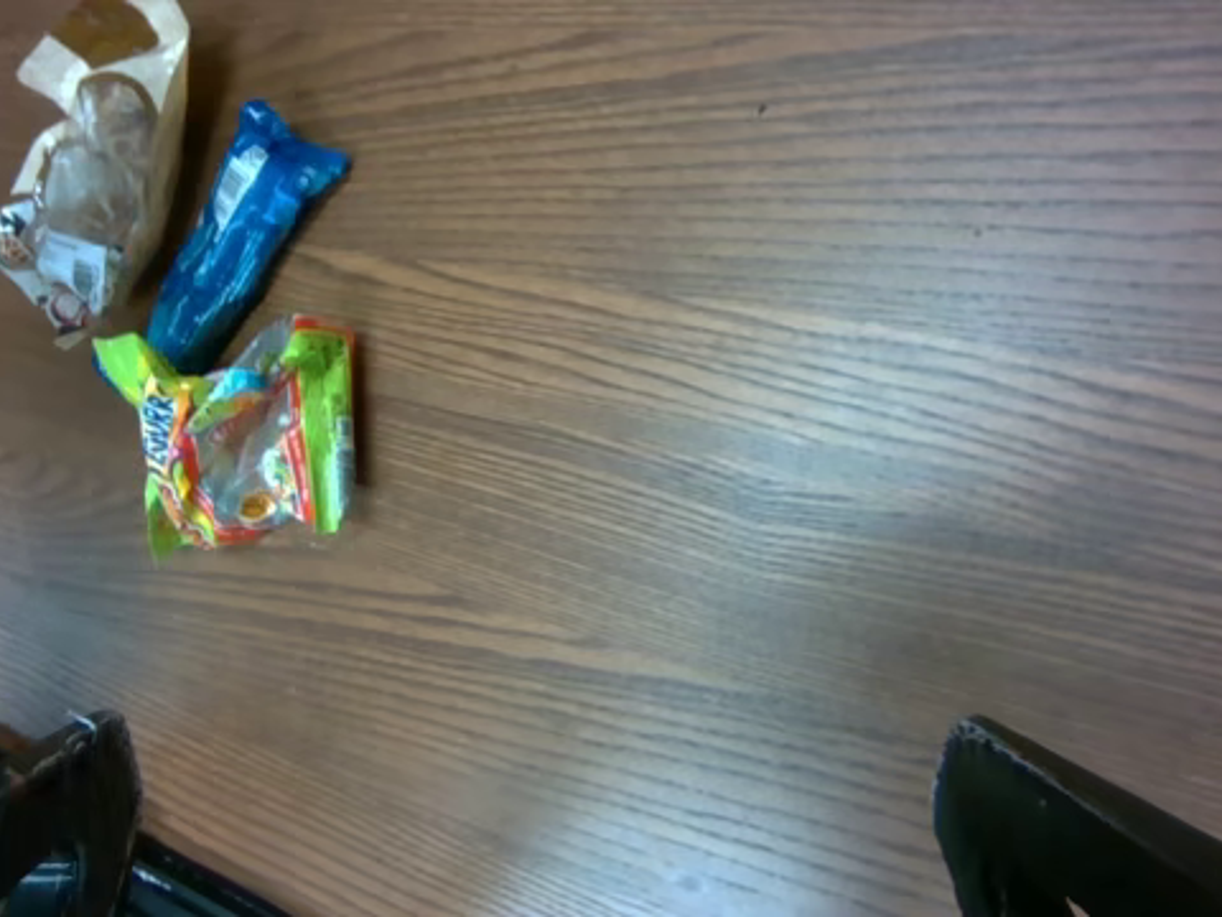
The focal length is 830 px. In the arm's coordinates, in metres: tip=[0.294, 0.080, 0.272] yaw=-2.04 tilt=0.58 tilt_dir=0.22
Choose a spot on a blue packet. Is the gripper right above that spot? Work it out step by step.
Blue packet: at (281, 169)
Going straight down, the gripper lands at: (786, 541)
Error right in the picture ≈ -0.249 m
Error up in the picture ≈ 0.184 m
Picture right, in the arm's axes = (cos(yaw), sin(yaw)) = (cos(-2.04), sin(-2.04)) = (-0.452, -0.892)
Picture up, in the arm's axes = (-sin(yaw), cos(yaw)) = (0.892, -0.452)
Move = error right * picture right + error up * picture up = -0.249 * (-0.452, -0.892) + 0.184 * (0.892, -0.452) = (0.277, 0.139) m
New position = tip + move = (0.294, 0.080) + (0.277, 0.139) = (0.571, 0.219) m
Length of the move = sqrt(0.277^2 + 0.139^2) = 0.310 m
Lined up (within 0.02 m)? 0.310 >= 0.02, so no
